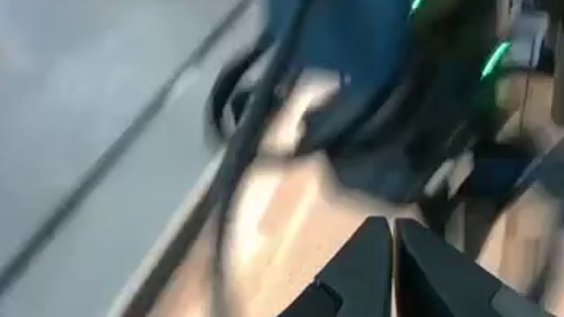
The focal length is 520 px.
[INFO] the surface at (x=91, y=261) vs the surface at (x=455, y=284) farther: surface at (x=91, y=261)
[INFO] which nearer the surface at (x=469, y=126) vs the surface at (x=131, y=107): surface at (x=469, y=126)
[INFO] distance the surface at (x=78, y=147) to the surface at (x=137, y=126) (m): 0.25
[INFO] greater camera distance (the surface at (x=366, y=8), the surface at (x=78, y=147)): surface at (x=78, y=147)
[INFO] camera range to the surface at (x=137, y=126) (m): 2.22
[INFO] distance between the surface at (x=91, y=261) and the surface at (x=455, y=284) (m): 1.82
